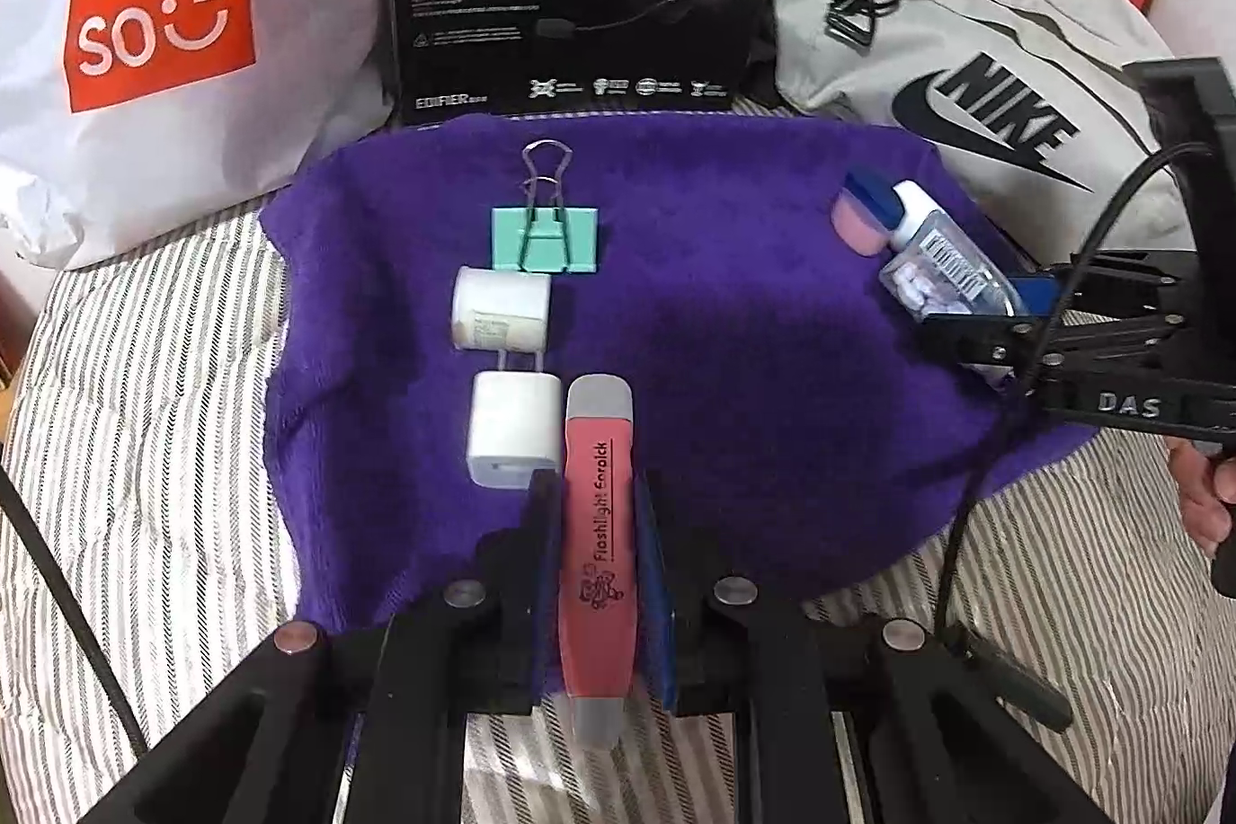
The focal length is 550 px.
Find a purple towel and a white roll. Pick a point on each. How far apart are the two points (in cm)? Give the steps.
Purple towel: pixel (740, 351), depth ≈ 21.1 cm
White roll: pixel (502, 311), depth ≈ 17.9 cm
Offset across the image ≈ 8.8 cm
Depth offset = 21.1 - 17.9 = 3.2 cm
Distance = √(offset across the image² + depth offset²) = √(8.8² + 3.2²) = 9.4 cm
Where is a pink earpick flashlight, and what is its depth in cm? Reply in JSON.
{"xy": [600, 531], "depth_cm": 10.8}
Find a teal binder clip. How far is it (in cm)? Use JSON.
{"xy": [546, 242], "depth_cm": 21.6}
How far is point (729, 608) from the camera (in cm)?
7.1
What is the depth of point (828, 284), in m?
0.24
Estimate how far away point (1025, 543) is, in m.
0.18
